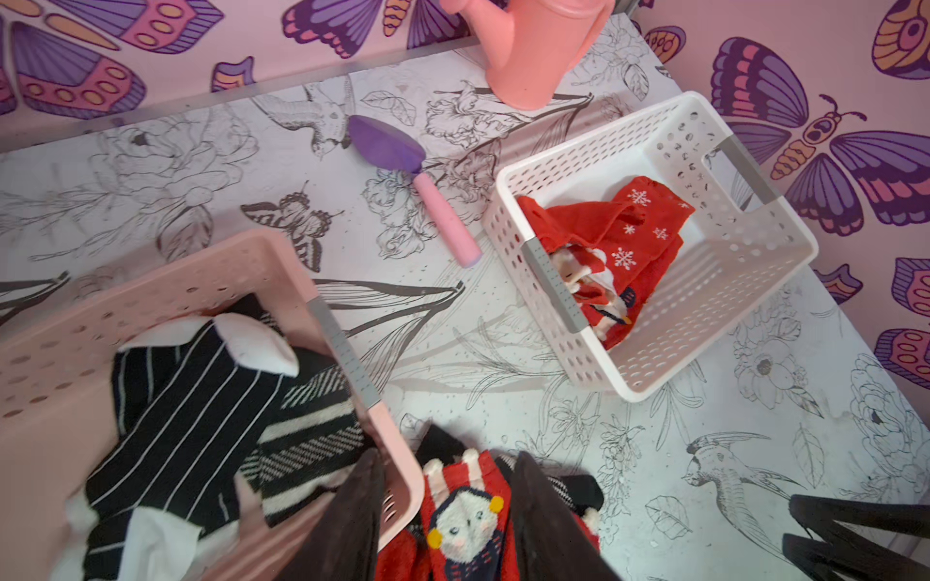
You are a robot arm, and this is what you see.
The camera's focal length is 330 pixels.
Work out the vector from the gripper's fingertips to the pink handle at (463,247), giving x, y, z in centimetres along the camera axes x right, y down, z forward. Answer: (1.4, -8.6, 23.0)
